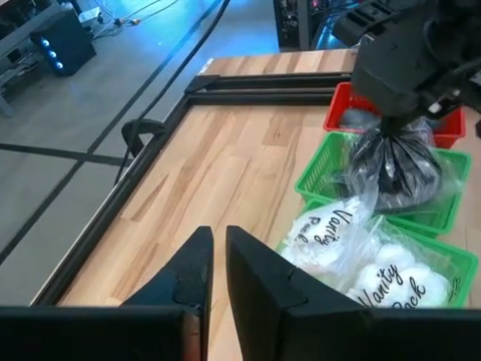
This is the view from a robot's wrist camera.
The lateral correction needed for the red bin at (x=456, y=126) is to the right.
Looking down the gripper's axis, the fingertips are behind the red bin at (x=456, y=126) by 28.0 centimeters.
